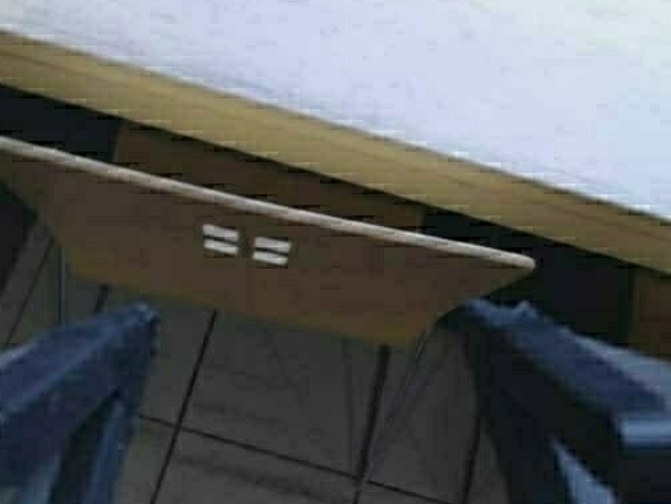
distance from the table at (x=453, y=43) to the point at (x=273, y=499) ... 80.2 centimetres
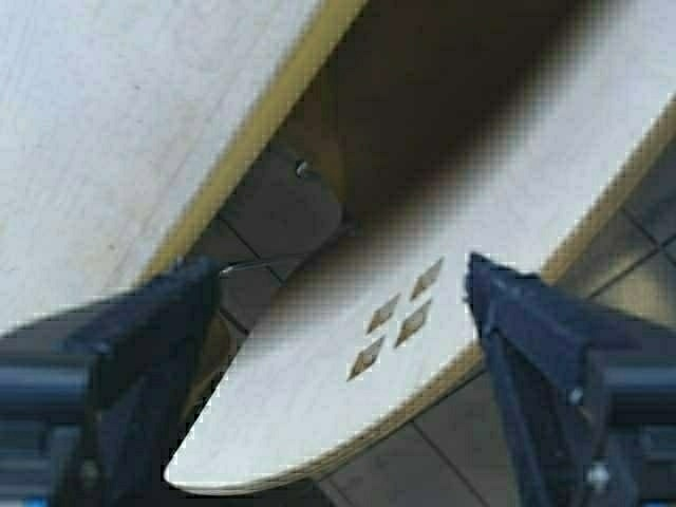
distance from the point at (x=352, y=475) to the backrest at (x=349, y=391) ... 118.8 centimetres
